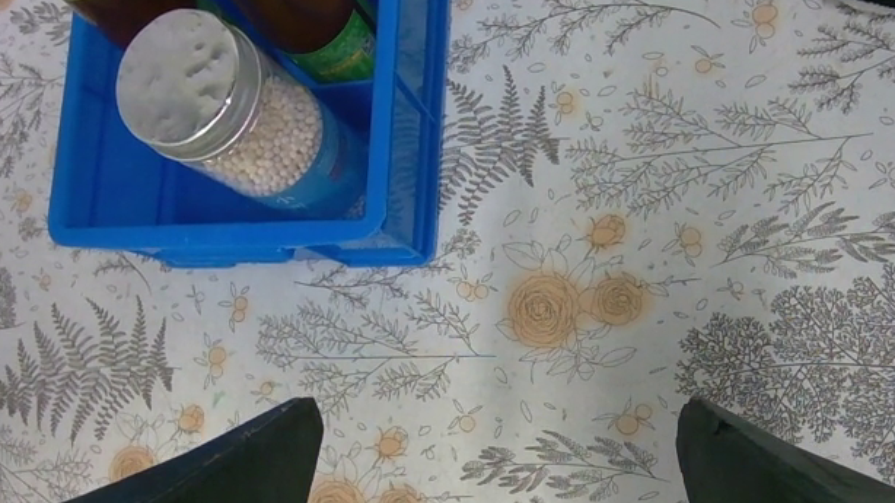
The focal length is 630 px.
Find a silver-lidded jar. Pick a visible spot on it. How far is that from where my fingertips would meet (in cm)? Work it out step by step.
Where the fingertips would meet: pixel (495, 410), depth ≈ 14.9 cm
Silver-lidded jar: pixel (216, 107), depth ≈ 23.5 cm
Ahead = object depth - fingertip depth = 23.5 - 14.9 = 8.6 cm
Right of the fingertips ≈ -10.5 cm
Down from the fingertips ≈ -10.3 cm
Total distance = √(ahead² + right² + down²) = √(8.6² + (-10.5)² + (-10.3)²) = 17.0 cm
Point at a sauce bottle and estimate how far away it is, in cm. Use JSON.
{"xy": [305, 10], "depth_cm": 28.9}
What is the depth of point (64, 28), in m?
0.466
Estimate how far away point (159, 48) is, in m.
0.243
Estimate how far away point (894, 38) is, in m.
0.326
